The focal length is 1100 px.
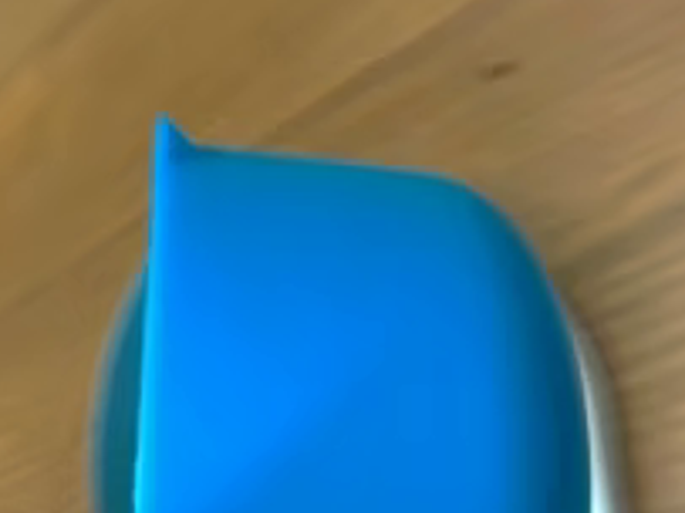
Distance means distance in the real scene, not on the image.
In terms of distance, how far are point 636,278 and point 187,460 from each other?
0.298 metres

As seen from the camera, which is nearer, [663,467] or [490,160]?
[663,467]

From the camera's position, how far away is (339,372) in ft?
0.335

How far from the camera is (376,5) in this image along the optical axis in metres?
0.481

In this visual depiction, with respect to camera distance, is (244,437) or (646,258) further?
(646,258)

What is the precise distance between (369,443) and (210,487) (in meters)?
0.015

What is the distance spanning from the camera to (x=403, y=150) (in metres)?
0.458

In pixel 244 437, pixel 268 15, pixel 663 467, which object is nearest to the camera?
pixel 244 437

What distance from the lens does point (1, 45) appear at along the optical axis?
2.333 feet

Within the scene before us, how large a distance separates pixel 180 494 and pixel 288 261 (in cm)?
2.6

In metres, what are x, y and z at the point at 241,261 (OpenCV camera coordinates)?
(-0.010, 0.001, 0.106)

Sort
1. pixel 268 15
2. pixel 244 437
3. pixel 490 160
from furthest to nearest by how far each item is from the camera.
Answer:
pixel 268 15 → pixel 490 160 → pixel 244 437

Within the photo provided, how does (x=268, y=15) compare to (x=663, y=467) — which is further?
(x=268, y=15)

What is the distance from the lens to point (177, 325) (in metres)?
0.099

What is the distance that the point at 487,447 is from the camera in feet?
0.342

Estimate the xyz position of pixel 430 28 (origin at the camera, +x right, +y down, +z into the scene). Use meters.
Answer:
(0.033, -0.090, 0.458)

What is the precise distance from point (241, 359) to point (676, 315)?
0.929ft

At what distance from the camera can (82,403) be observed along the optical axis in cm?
60.2

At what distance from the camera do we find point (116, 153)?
619mm

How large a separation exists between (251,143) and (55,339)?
195 millimetres

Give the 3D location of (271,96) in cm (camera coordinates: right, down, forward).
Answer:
(-3.5, -7.5, 52.3)

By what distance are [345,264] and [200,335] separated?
0.059ft

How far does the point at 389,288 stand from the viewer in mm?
109
